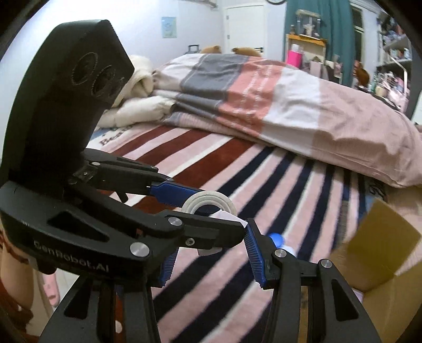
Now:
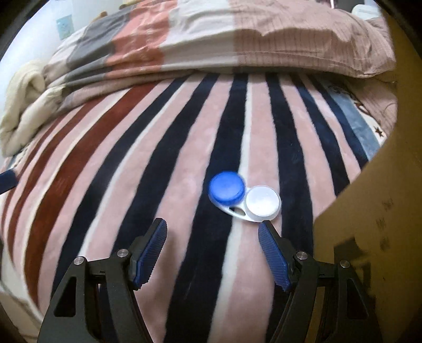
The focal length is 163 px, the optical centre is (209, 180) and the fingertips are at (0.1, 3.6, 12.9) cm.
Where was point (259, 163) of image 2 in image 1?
[295, 234]
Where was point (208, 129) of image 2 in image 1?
[276, 204]
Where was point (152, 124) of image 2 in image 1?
[245, 185]
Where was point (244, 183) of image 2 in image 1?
[284, 241]
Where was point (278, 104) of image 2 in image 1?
[323, 198]
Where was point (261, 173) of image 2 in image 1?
[293, 240]
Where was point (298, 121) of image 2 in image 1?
[328, 215]
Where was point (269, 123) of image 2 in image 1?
[310, 212]
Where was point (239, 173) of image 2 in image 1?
[282, 235]
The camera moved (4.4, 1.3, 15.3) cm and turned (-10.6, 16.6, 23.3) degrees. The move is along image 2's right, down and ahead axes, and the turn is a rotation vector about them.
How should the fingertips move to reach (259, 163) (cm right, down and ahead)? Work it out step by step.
Same point in image 1: (295, 234)
Lens distortion: too large to triangulate
Depth by eye ≈ 16.0 cm
Right of the camera ≈ 5.1 cm
Down from the camera ≈ -1.7 cm
Offset = (right, down, depth) − fingertips = (5.1, -1.7, 16.0) − (0.1, 3.6, 12.9) = (5.0, -5.3, 3.1) cm
Between the fingers? no
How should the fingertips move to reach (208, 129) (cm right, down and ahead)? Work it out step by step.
Same point in image 1: (276, 204)
Lens distortion: too large to triangulate
Depth by eye ≈ 19.7 cm
Right of the camera ≈ -0.2 cm
Down from the camera ≈ -6.4 cm
Offset = (right, down, depth) − fingertips = (-0.2, -6.4, 19.7) − (0.1, 3.6, 12.9) = (-0.3, -10.0, 6.8) cm
Between the fingers? no
